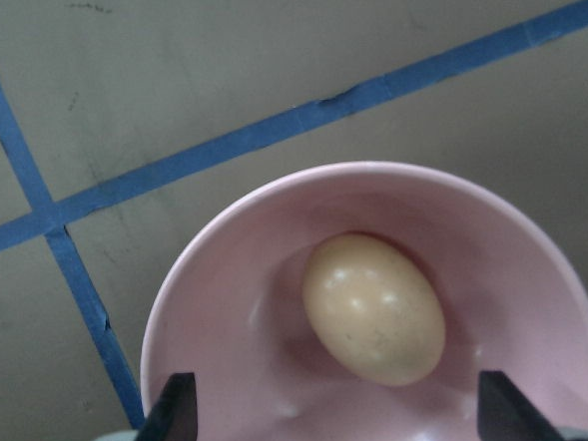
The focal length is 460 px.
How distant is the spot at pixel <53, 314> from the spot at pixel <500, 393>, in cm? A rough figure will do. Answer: Roughly 18 centimetres in a straight line.
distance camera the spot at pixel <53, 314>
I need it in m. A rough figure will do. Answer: It's roughly 0.20 metres from the lens.
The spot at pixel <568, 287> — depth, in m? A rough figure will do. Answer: The depth is 0.13 metres.
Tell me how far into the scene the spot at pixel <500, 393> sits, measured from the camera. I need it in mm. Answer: 129 millimetres, roughly.
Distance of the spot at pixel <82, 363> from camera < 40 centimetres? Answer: yes
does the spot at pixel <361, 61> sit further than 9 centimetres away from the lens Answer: yes
